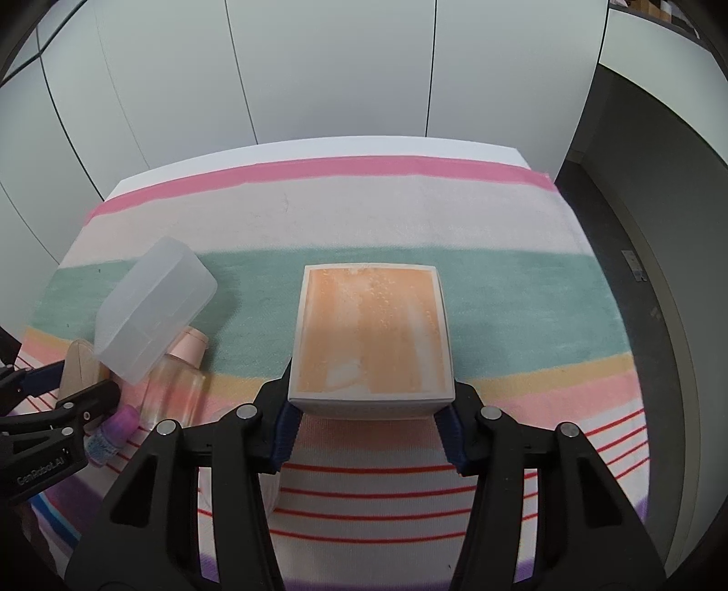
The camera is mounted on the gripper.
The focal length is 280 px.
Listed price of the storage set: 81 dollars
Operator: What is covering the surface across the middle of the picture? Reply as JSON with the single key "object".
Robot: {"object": "striped cloth"}
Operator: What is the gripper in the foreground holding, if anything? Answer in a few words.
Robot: a white and orange box
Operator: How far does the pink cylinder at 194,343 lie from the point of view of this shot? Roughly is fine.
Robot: It's 12cm away.
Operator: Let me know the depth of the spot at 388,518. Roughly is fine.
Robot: 9cm or so.
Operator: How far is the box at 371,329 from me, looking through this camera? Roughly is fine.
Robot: The depth is 9cm.
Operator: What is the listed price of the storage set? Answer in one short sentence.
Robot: The storage set is listed at 81 dollars.
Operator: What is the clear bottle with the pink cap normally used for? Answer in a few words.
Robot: holding liquid
